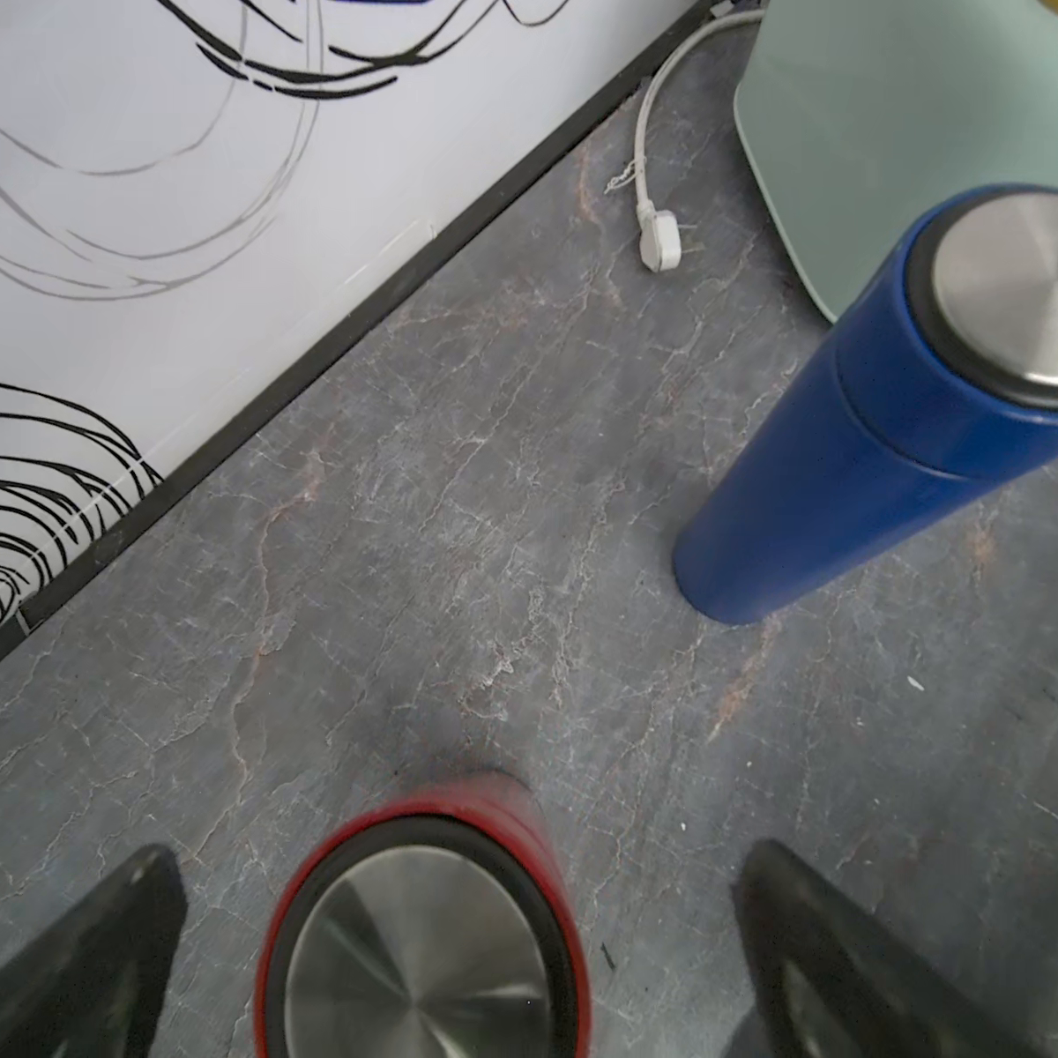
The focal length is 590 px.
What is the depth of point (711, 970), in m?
0.29
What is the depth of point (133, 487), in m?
0.42
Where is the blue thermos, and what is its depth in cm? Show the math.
Pixel: (897, 440)
Opposite edges: (859, 297), (971, 500)
Size in the image = √((971 - 859)² + (500 - 297)²) = 232 px
Physical size ≈ 6.1 cm
Distance from the camera = focal length × physical size / size in the image = 590 × 6.1 / 232 = 15.5 cm
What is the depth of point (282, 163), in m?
0.34
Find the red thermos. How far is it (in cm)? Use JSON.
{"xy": [421, 961], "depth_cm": 10.9}
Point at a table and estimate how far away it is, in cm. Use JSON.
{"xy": [440, 567], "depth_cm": 36.4}
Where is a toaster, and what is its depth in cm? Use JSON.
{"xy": [945, 119], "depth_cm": 26.5}
